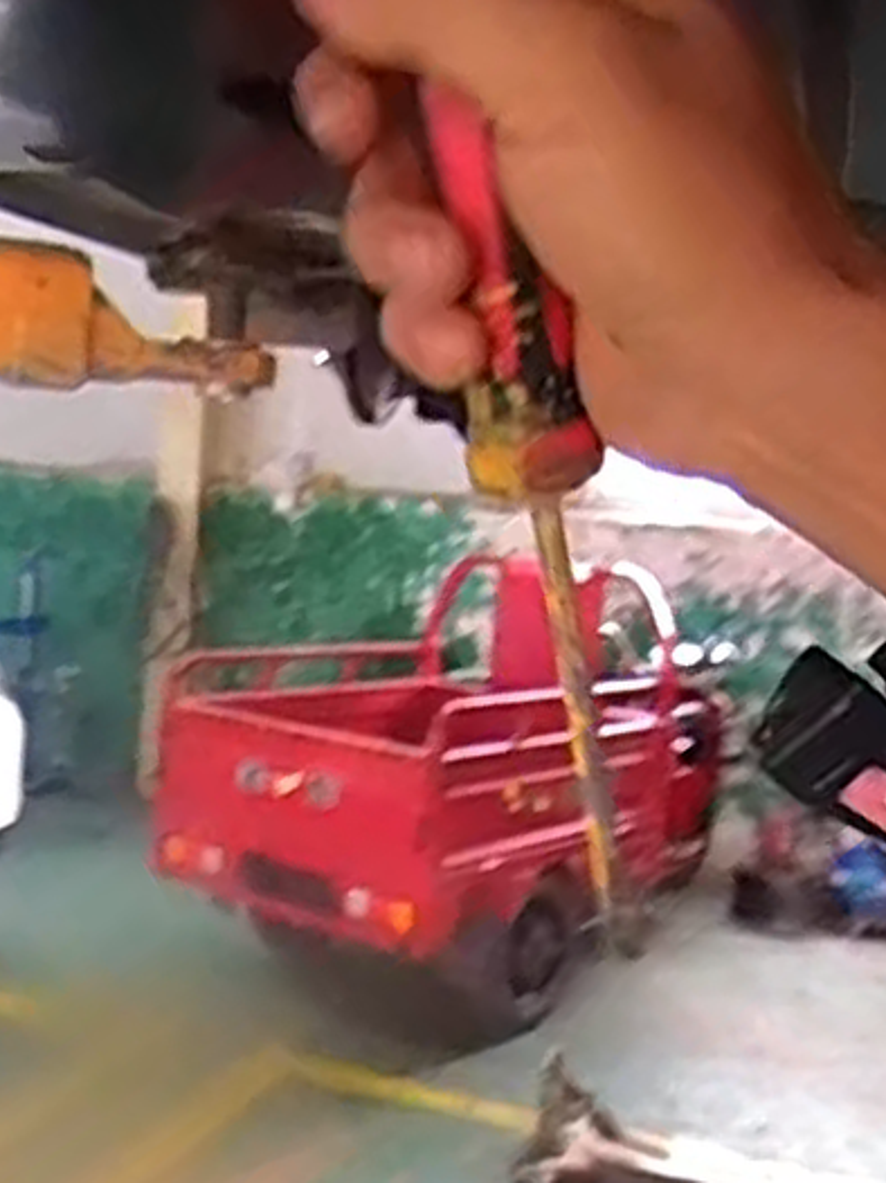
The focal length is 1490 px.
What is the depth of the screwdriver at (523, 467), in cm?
31.8
